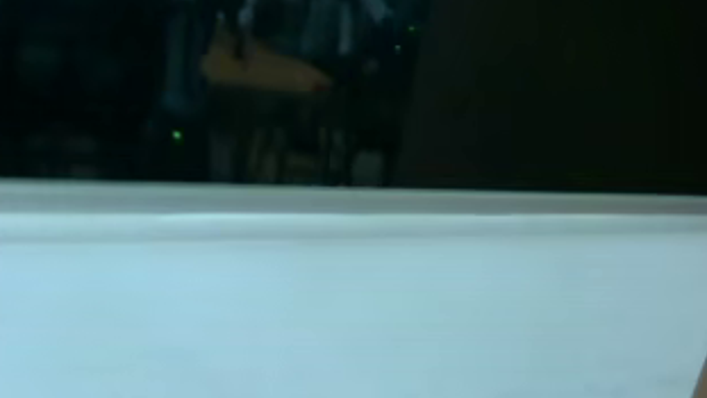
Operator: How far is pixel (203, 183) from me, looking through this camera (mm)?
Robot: approx. 656 mm
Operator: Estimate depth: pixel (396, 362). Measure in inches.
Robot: approx. 28.5 in
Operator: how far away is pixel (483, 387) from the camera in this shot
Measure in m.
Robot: approx. 0.800 m
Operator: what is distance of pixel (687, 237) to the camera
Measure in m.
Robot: approx. 0.880 m
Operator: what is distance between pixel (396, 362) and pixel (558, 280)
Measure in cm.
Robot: approx. 20.8 cm
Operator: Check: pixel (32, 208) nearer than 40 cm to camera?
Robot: no
